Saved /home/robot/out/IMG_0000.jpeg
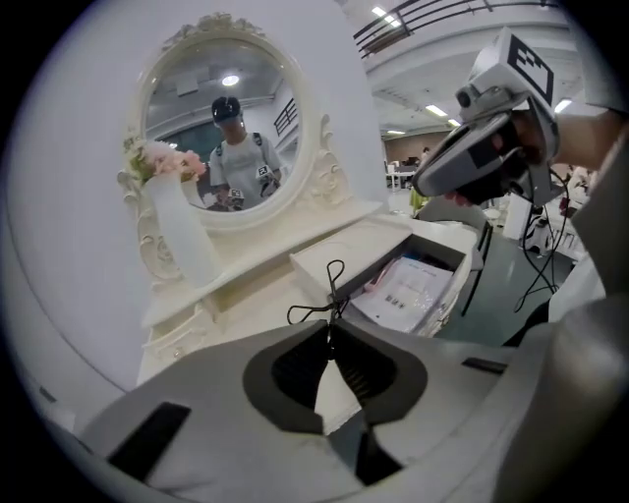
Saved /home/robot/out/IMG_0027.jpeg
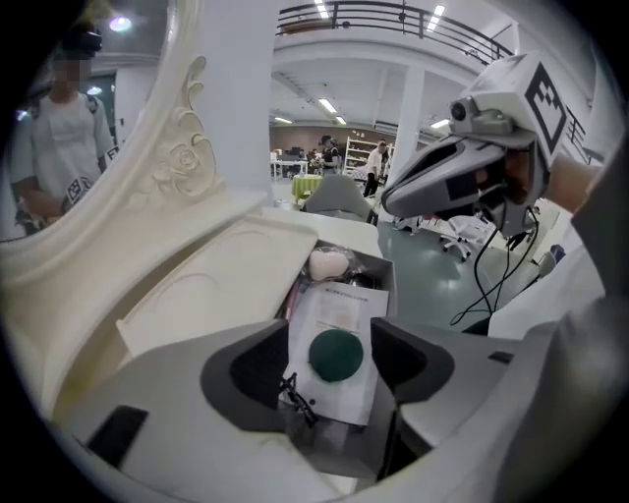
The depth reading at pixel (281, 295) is 0.137 metres.
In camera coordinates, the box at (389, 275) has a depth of 0.201 metres.
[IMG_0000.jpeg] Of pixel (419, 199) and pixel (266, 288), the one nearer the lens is pixel (266, 288).
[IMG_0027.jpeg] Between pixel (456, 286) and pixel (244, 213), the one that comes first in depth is pixel (244, 213).
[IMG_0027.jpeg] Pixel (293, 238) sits 0.212 metres from the camera.
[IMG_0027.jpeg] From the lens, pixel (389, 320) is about 0.075 metres away.
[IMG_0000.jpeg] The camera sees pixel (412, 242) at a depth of 0.301 metres.
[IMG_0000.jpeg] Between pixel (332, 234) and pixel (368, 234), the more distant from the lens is pixel (332, 234).
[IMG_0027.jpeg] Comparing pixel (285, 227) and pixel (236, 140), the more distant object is pixel (236, 140).
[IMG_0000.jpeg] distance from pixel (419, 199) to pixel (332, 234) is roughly 2.781 metres
